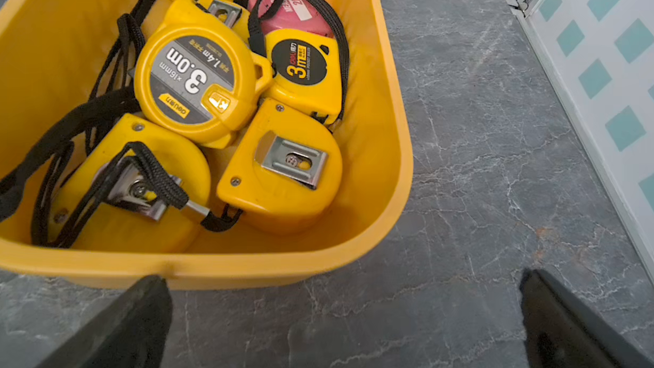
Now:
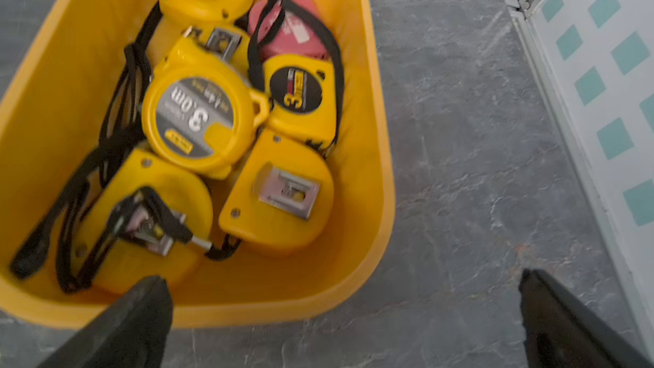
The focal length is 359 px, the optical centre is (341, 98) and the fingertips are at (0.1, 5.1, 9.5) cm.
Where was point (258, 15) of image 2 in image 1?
out of view
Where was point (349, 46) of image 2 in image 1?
[353, 24]
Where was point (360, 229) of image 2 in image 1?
[371, 199]
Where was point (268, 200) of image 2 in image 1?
[272, 167]
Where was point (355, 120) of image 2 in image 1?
[362, 93]
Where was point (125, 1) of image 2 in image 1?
out of view
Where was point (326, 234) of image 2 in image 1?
[334, 206]
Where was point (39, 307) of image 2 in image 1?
[6, 248]
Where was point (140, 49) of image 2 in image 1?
[134, 24]
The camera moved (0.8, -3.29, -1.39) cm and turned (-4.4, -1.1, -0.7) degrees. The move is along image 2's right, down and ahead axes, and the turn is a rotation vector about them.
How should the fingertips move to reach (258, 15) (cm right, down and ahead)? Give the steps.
In image 1: out of view, so can't triangulate
Estimated depth ≈ 27.0 cm
Right of the camera ≈ -6.2 cm
Down from the camera ≈ -5.8 cm
Offset = (right, down, depth) - fingertips = (-6.2, -5.8, 27.0) - (0.1, 5.1, 9.5) = (-6.3, -10.9, 17.5) cm
Between the fingers? no
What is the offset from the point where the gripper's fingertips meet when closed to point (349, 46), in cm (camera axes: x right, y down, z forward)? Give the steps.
In image 1: (353, 24)
Lens distortion: small
With the camera's turn undone = (353, 24) rotated by (4.4, 1.1, 0.7) degrees = (361, -5)
Disparity in y = -5 - 46 = -51 px
Pixels from centre = -5 - 98 = -103 px
Depth = (focal length * move down - pixels from centre * move ahead) / disparity = (359 * (-3.29) - (-103) * (-1.39)) / (-51) = (-1181.11 - 143.17) / (-51) = -1324.28 / (-51) = 26.0 cm
Right of the camera ≈ 0.6 cm
Down from the camera ≈ -3.5 cm
Offset = (right, down, depth) - fingertips = (0.6, -3.5, 26.0) - (0.1, 5.1, 9.5) = (0.5, -8.6, 16.5) cm
Between the fingers? no
